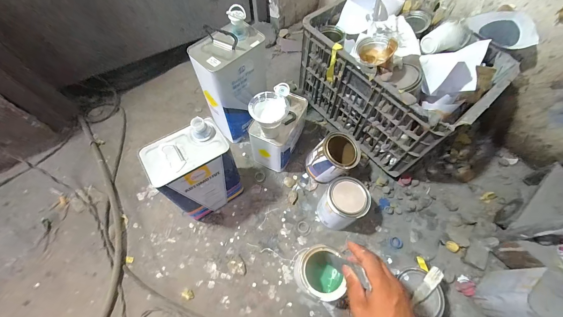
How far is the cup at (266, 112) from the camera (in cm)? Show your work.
Endpoints: (268, 91), (268, 139)
Physical size: about 11.9 cm
Apparent size = 139 - 91 = 48 px
Focal length: about 240 px
Distance from the camera = focal length * physical size / apparent size = 240 * 11.9 / 48 = 59.5 cm
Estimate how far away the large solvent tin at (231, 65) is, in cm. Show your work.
Endpoints: (206, 29), (247, 135)
Physical size: about 31.9 cm
Apparent size = sqrt((247 - 206)^2 + (135 - 29)^2) = 114 px
Distance from the camera = focal length * physical size / apparent size = 240 * 31.9 / 114 = 67.2 cm
